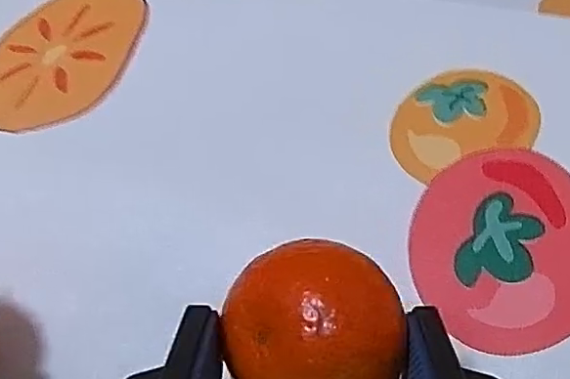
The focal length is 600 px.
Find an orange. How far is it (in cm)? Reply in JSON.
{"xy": [312, 316], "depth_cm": 10.5}
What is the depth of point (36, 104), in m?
0.224
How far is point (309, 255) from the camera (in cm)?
11.5
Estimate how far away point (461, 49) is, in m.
0.201
